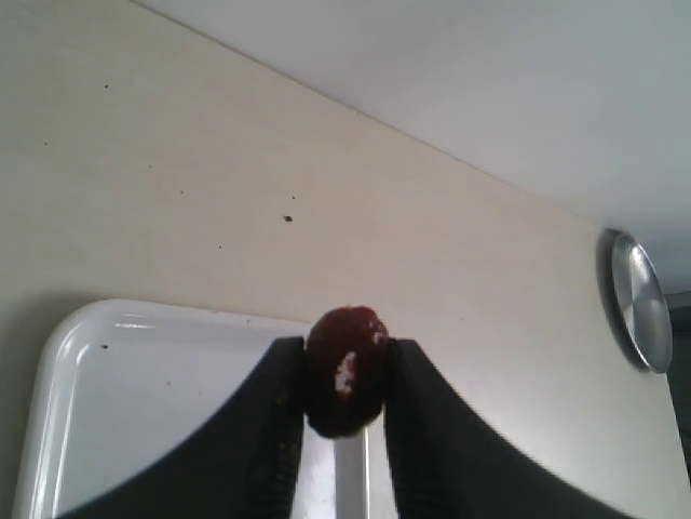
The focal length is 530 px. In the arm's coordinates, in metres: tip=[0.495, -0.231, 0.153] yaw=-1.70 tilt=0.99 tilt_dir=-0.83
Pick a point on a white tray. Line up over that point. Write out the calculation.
White tray: at (135, 373)
Going straight down, the gripper lands at: (76, 398)
Gap right in the image ≈ 0.025 m
Gap up in the image ≈ 0.012 m
Image right, in the arm's axes = (cos(yaw), sin(yaw)) = (cos(-1.70), sin(-1.70)) = (-0.129, -0.992)
Image up, in the arm's axes = (-sin(yaw), cos(yaw)) = (0.992, -0.129)
Move = gap right * image right + gap up * image up = 0.025 * (-0.129, -0.992) + 0.012 * (0.992, -0.129) = (0.009, -0.026) m
New position = tip + move = (0.495, -0.231) + (0.009, -0.026) = (0.504, -0.257) m
Length of the move = sqrt(0.009^2 + (-0.026)^2) = 0.028 m
Lined up to begin with (within 0.02 m)? 0.028 >= 0.02, so no
